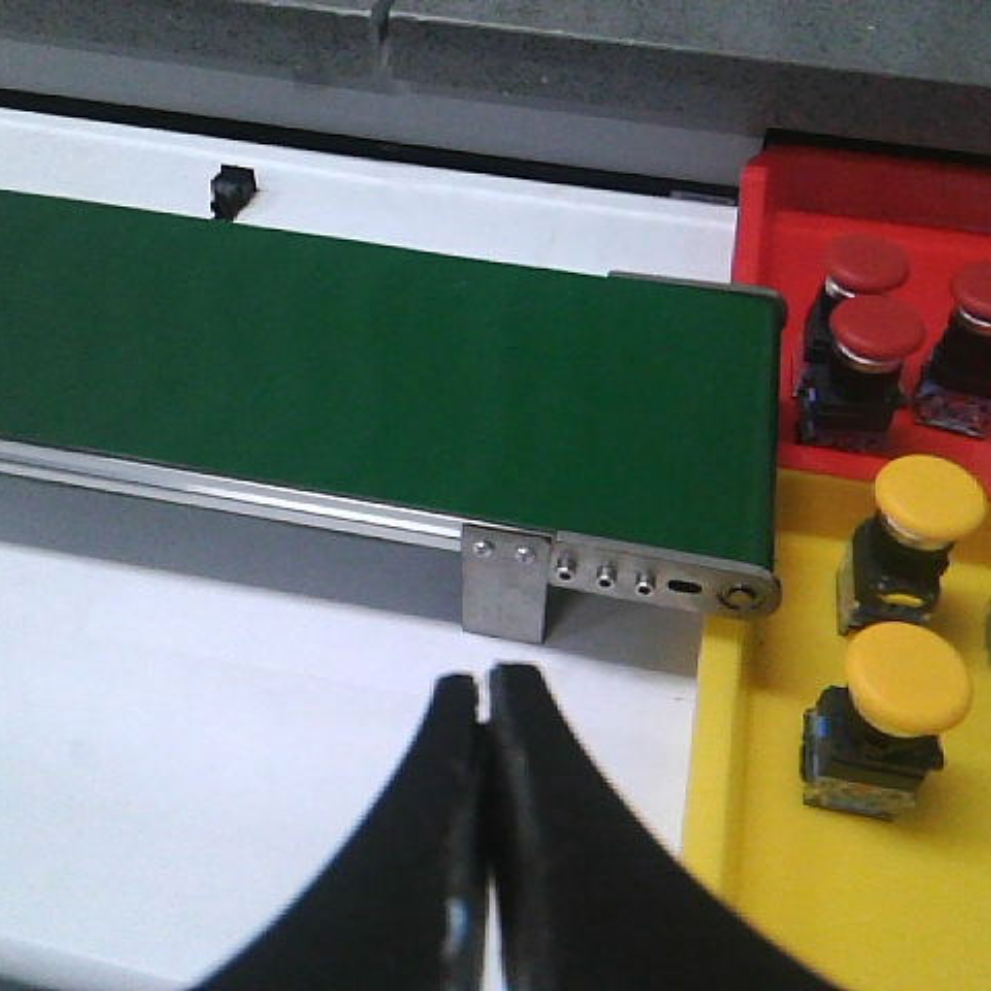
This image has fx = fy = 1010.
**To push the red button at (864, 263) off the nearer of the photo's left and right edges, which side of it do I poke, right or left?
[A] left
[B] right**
A

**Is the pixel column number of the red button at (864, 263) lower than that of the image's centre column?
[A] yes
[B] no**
B

